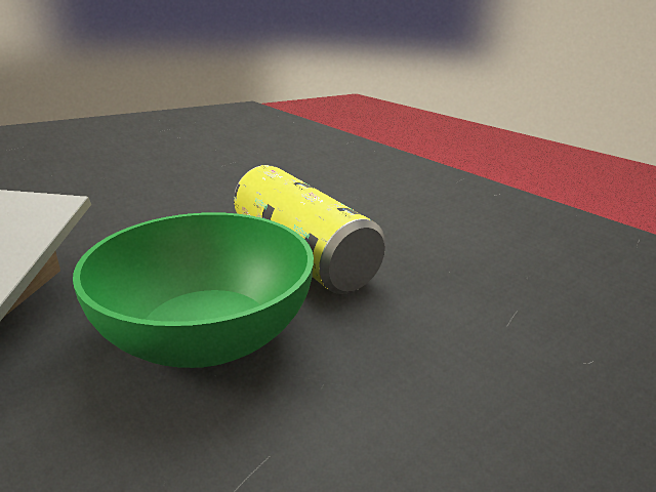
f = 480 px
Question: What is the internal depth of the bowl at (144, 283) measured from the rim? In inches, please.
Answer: 1.7

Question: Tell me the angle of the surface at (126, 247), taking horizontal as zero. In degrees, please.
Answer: 80

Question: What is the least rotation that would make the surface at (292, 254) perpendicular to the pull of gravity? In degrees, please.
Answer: 77

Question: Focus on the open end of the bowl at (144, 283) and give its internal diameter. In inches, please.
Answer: 4.6

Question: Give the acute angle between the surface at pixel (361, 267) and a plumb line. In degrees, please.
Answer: 0

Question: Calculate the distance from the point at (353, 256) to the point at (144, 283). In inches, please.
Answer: 5.1

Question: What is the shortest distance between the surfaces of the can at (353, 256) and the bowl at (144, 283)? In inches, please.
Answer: 0.5

